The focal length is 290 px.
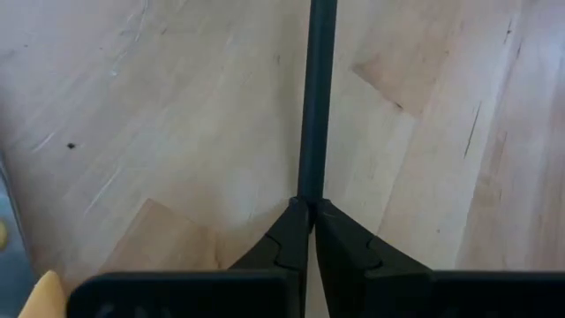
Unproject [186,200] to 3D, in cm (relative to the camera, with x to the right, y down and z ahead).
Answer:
(-2.8, 1.1, 8.0)

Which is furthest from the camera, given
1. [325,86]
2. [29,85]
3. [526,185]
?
[526,185]

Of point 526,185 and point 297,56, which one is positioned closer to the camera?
point 297,56

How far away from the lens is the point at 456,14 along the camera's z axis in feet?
0.403

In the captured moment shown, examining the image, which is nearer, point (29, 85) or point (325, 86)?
point (29, 85)

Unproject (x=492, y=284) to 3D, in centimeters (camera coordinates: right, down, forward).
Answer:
(2.5, 1.5, 3.5)

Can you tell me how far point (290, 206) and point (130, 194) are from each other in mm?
46

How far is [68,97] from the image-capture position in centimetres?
7.4

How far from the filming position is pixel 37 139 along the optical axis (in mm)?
71

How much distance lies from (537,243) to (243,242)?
12.1 cm

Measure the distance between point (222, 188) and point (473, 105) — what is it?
10.8cm

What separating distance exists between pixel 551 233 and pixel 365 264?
0.373 ft

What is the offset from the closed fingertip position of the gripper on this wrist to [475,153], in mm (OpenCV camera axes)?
(68, -22, 6)

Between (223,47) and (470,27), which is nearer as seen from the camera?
(223,47)

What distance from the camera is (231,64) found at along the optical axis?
89 millimetres

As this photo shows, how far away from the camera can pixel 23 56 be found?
72 millimetres

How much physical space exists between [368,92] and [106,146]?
0.282ft

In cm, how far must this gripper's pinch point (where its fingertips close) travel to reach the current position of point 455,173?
5.9

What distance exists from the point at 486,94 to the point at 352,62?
6.6cm

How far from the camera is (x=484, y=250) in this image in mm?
109

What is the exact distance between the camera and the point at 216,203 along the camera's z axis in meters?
0.083

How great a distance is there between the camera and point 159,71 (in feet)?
0.268

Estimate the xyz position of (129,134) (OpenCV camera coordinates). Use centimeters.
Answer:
(-4.2, -0.7, 7.7)

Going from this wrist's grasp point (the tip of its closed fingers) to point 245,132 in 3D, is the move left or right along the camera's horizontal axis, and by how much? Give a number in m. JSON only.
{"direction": "left", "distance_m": 0.022}

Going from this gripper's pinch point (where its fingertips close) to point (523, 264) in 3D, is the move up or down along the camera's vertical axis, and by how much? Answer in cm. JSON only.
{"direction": "down", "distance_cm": 2.3}

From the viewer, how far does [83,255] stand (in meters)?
0.071

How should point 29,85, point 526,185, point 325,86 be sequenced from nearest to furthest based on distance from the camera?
point 29,85
point 325,86
point 526,185
